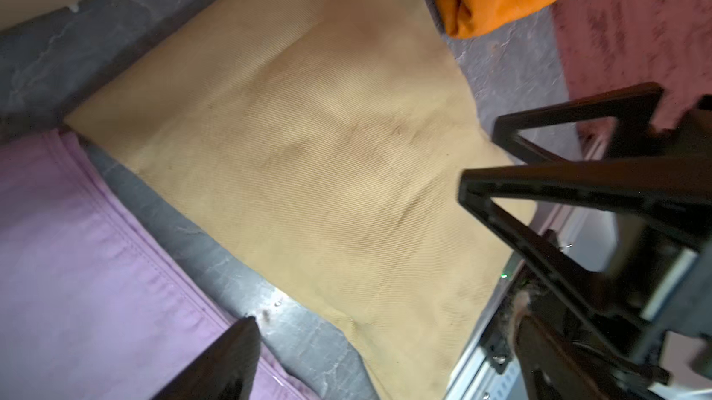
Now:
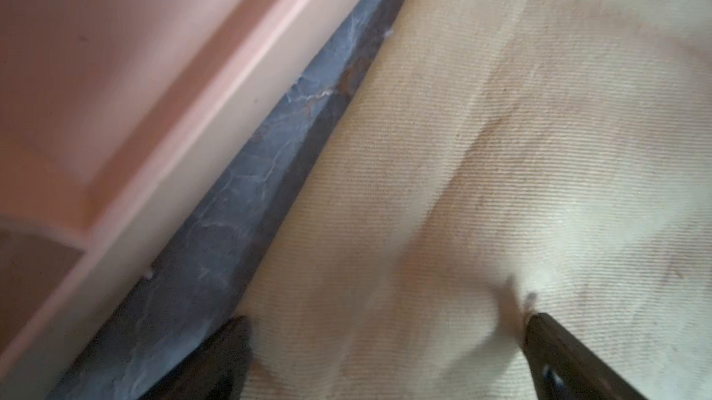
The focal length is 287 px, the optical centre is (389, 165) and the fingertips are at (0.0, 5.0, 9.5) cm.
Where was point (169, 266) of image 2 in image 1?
[94, 11]
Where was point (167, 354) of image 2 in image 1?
[70, 69]
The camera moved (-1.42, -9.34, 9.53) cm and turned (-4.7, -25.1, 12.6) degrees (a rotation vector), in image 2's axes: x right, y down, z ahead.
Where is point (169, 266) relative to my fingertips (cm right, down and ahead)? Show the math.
Same point in image 1: (94, 11)
Lens distortion: small, but non-square pixels can throw off triangulation
Estimated depth ≈ 9.9 cm
Right of the camera ≈ -7.6 cm
Down from the camera ≈ 3.2 cm
From the fingertips = (right, down, depth) - fingertips = (-7.6, 3.2, 9.9) - (0.0, 5.0, 9.5) = (-7.6, -1.8, 0.4) cm
Between the fingers? no
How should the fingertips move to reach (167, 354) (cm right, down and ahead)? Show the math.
Same point in image 1: (70, 69)
Lens distortion: small, but non-square pixels can throw off triangulation
Estimated depth ≈ 10.0 cm
Right of the camera ≈ -7.7 cm
Down from the camera ≈ 6.2 cm
From the fingertips = (right, down, depth) - fingertips = (-7.7, 6.2, 10.0) - (0.0, 5.0, 9.5) = (-7.7, 1.2, 0.5) cm
Between the fingers? no
